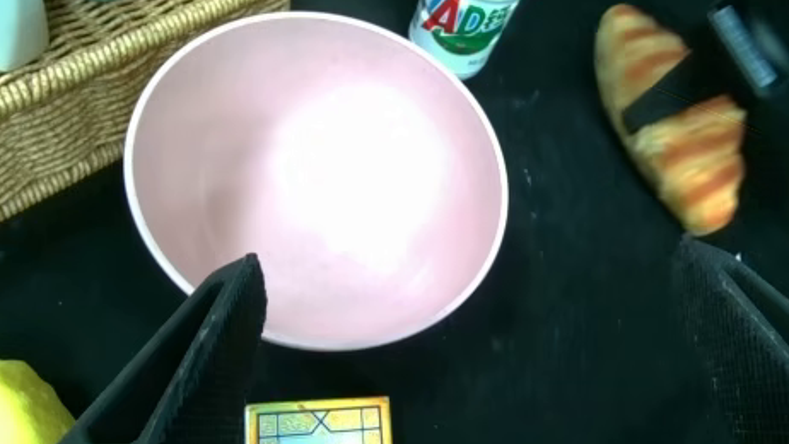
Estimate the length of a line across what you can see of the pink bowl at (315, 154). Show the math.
Real size ≈ 14.7 cm
Edge pixels: (150, 80), (483, 276)
Size in pixels = √((483 − 150)² + (276 − 80)²) = 386 px
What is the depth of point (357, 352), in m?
0.26
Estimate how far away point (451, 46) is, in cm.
31.6
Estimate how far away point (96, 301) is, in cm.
24.0
